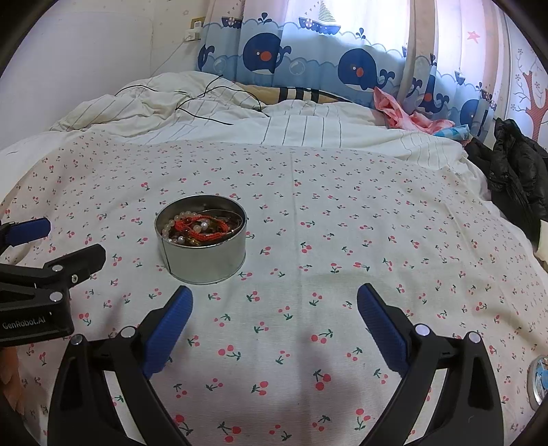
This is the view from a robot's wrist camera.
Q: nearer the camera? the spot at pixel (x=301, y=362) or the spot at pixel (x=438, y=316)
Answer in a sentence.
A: Depth-wise, of the spot at pixel (x=301, y=362) and the spot at pixel (x=438, y=316), the nearer is the spot at pixel (x=301, y=362).
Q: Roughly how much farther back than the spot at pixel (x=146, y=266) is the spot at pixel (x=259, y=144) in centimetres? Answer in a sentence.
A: The difference in camera distance, the spot at pixel (x=259, y=144) minus the spot at pixel (x=146, y=266), is 30.3 cm.
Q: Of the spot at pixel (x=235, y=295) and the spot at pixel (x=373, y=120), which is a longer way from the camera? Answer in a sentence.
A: From the camera's viewpoint, the farther of the spot at pixel (x=235, y=295) and the spot at pixel (x=373, y=120) is the spot at pixel (x=373, y=120).
